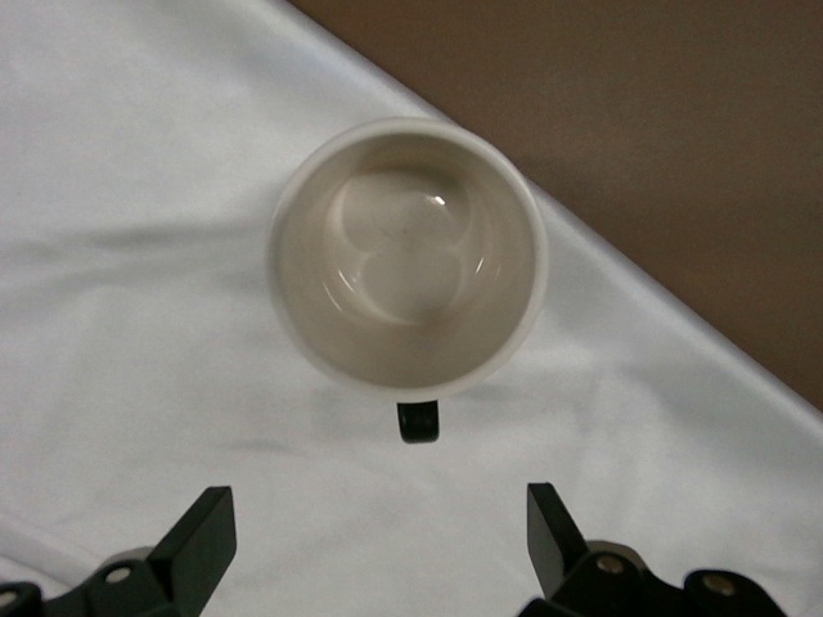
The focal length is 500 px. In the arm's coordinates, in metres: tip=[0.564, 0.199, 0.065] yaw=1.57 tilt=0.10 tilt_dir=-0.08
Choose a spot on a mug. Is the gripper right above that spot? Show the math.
Mug: pixel (408, 255)
Going straight down, the gripper lands at: (393, 387)
Offset right in the image ≈ 0.009 m
Offset up in the image ≈ 0.069 m
Image right, in the arm's axes = (cos(yaw), sin(yaw)) = (cos(1.57), sin(1.57)) = (0.001, 1.000)
Image up, in the arm's axes = (-sin(yaw), cos(yaw)) = (-1.000, 0.001)
Move = offset right * image right + offset up * image up = 0.009 * (0.001, 1.000) + 0.069 * (-1.000, 0.001) = (-0.069, 0.009) m
New position = tip + move = (0.564, 0.199) + (-0.069, 0.009) = (0.495, 0.208) m
Length of the move = sqrt((-0.069)^2 + 0.009^2) = 0.070 m
Lined up (within 0.02 m)? 0.070 >= 0.02, so no
